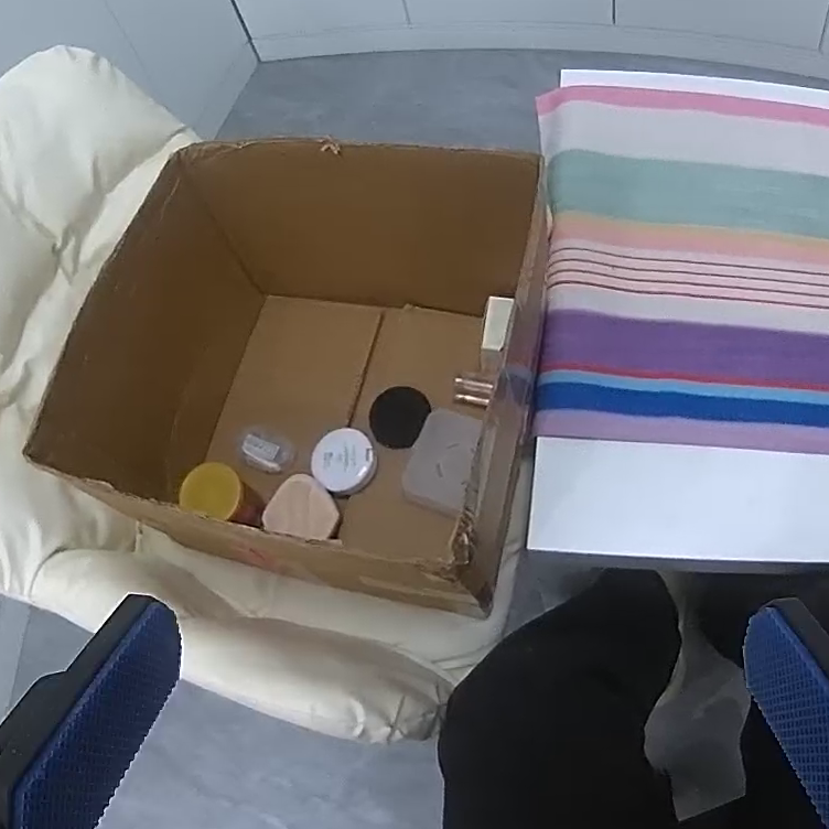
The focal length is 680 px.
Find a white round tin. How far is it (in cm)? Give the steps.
Position in the image: (344, 461)
Opposite edges: (319, 485), (368, 436)
Span in the image = √((368 − 319)² + (485 − 436)²) = 69 px
True span ≈ 5.8 cm
Distance = focal length × true span / span in the image = 680 × 5.8 / 69 = 57.2 cm
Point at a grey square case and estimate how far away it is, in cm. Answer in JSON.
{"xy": [445, 474], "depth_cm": 54.3}
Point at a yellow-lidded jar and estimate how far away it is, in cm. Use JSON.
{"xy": [214, 491], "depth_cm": 51.7}
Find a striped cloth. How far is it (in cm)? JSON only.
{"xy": [796, 284], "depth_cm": 55.1}
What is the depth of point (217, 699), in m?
0.918
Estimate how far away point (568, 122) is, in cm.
66.6
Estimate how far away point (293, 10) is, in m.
1.381
